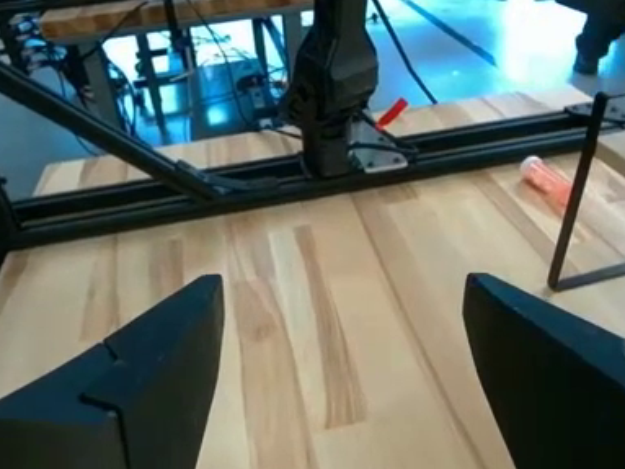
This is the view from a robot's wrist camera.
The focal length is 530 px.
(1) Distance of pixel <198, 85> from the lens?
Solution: Pixel <198, 85> is at a depth of 251.1 centimetres.
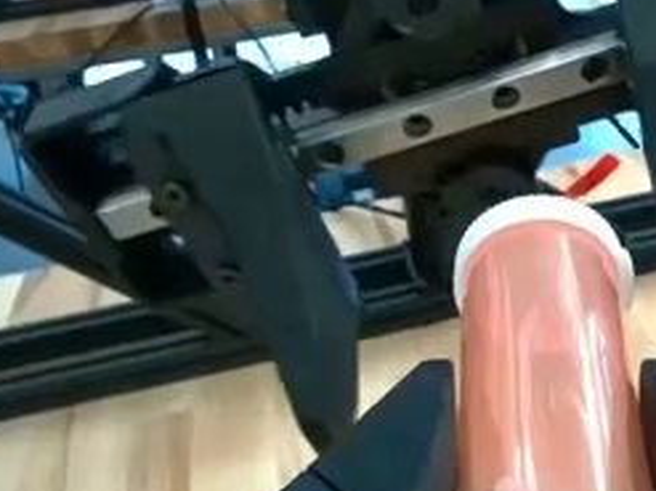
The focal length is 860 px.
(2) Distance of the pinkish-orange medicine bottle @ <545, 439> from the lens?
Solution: The pinkish-orange medicine bottle @ <545, 439> is at a depth of 8.5 centimetres.
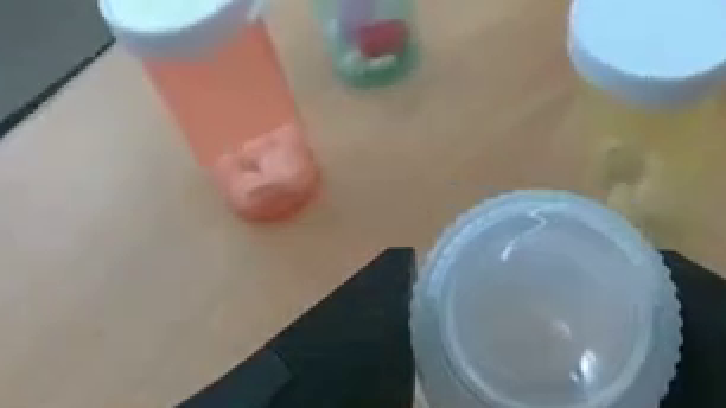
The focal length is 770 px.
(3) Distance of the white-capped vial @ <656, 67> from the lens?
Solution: The white-capped vial @ <656, 67> is at a depth of 10.9 centimetres.
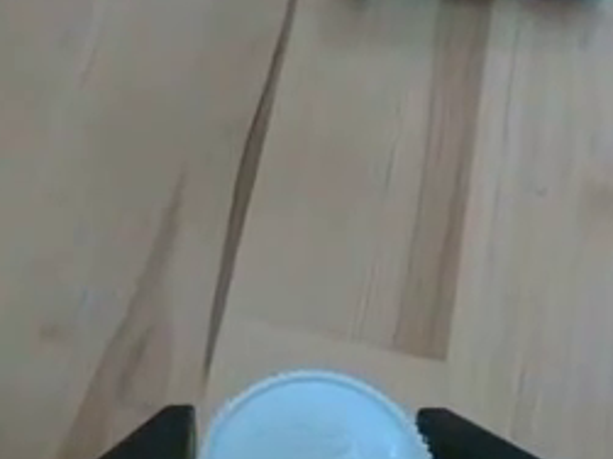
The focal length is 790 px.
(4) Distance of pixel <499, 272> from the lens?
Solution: Pixel <499, 272> is at a depth of 16.1 centimetres.
